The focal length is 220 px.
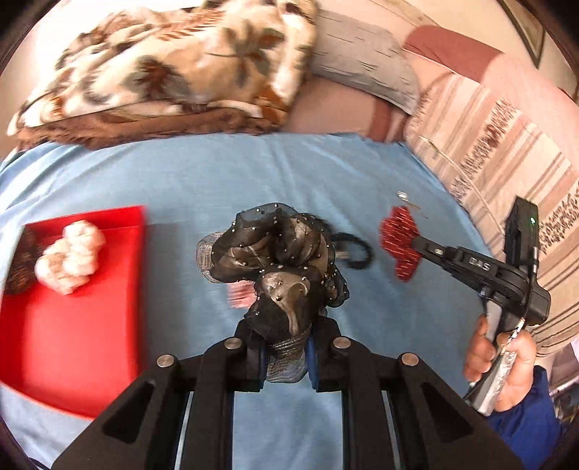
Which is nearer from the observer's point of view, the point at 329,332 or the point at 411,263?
the point at 329,332

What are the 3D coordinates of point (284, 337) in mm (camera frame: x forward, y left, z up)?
(83, 1, -38)

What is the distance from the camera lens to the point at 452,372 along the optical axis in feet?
0.662

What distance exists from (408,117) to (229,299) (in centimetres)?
69.8

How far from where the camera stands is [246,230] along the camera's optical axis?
0.090 m

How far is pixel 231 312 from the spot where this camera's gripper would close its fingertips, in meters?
0.108

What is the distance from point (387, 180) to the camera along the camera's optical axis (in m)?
0.442

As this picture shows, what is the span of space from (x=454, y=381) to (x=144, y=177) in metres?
0.557

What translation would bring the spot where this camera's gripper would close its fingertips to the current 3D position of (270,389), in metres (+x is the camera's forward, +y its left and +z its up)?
(0.042, 0.015, -0.101)

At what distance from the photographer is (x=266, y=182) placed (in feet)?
1.135

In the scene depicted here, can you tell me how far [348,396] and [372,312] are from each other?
21.2cm

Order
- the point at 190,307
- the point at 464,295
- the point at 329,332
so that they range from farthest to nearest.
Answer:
the point at 464,295 → the point at 190,307 → the point at 329,332

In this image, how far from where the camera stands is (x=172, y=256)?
23.4 cm

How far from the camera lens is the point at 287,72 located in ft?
1.139

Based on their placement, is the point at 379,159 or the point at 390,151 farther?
the point at 390,151

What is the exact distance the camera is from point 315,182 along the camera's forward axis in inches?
14.71

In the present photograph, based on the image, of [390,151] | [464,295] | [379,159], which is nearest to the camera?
[464,295]

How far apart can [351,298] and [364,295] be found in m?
0.019

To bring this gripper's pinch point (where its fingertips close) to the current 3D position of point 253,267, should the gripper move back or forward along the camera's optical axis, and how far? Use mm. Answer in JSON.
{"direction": "back", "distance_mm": 38}

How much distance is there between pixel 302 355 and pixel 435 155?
0.628 metres

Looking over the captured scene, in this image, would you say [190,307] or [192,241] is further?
[192,241]

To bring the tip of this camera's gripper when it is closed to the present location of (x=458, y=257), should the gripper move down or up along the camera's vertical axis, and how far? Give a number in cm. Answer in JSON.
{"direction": "up", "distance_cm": 2.1}

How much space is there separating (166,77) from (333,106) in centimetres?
40.0

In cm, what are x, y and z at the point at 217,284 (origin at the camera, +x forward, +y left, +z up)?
(22.9, 7.6, -4.5)

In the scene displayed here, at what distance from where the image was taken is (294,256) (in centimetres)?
9.2

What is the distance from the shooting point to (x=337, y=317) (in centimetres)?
23.4

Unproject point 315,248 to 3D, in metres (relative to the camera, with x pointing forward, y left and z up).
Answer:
(0.094, -0.012, -0.003)
